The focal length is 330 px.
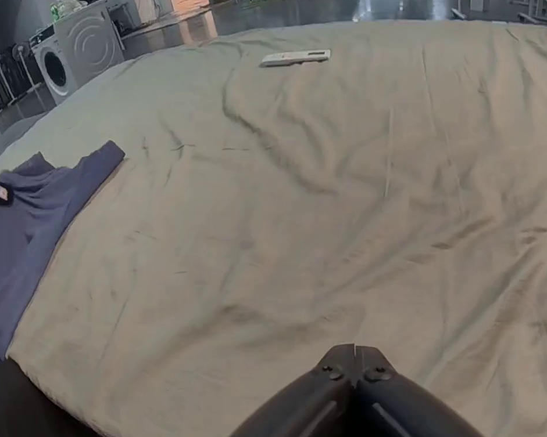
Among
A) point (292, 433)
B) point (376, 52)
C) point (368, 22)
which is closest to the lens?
point (292, 433)

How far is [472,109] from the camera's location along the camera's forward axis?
413mm

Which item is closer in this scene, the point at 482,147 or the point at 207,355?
the point at 207,355

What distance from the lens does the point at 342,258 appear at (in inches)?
11.48

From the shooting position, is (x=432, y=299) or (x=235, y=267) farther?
(x=235, y=267)

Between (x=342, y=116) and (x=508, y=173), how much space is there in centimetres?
25.5

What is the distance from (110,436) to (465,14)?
3.741 m

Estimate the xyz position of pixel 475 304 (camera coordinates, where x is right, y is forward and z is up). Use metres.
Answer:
(0.156, 0.221, -0.070)

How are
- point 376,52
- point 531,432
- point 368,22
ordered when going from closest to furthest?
1. point 531,432
2. point 376,52
3. point 368,22

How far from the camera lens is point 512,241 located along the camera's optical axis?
0.246m

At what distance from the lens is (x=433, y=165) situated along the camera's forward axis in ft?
1.138

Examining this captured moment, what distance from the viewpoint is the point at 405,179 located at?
34.2 centimetres

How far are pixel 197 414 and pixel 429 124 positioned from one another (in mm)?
432

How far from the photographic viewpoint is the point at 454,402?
0.579 feet

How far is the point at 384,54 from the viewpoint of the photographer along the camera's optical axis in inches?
25.11

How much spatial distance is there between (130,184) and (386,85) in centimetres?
44.6

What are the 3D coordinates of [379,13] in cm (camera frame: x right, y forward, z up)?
(102.9, 296.4, 220.8)

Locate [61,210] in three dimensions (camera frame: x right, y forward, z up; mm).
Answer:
(-355, 487, 10)

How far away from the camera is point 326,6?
145.07 inches

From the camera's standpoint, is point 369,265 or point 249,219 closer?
point 369,265

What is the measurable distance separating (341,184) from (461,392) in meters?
0.247

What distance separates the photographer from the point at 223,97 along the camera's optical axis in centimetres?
63.0

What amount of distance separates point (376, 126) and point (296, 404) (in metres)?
0.419
